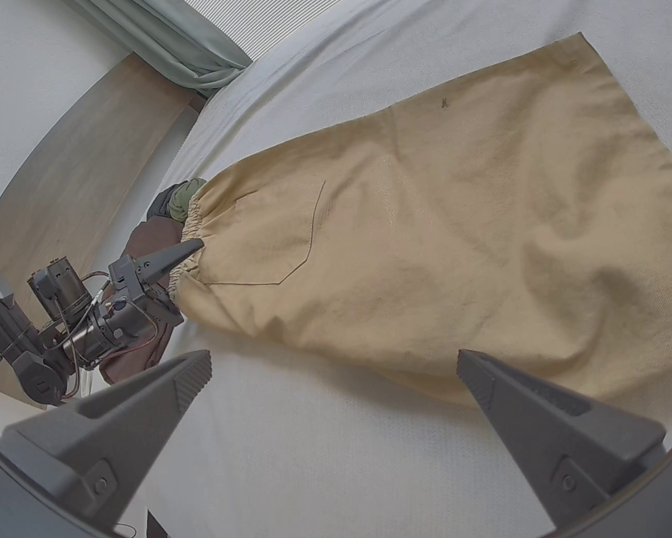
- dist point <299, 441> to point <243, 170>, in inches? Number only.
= 11.1
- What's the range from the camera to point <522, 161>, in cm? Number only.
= 14.6
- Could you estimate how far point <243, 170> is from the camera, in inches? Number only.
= 11.7
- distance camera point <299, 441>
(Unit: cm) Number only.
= 18.2
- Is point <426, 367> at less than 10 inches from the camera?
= Yes.
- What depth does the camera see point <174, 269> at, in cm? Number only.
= 28.4
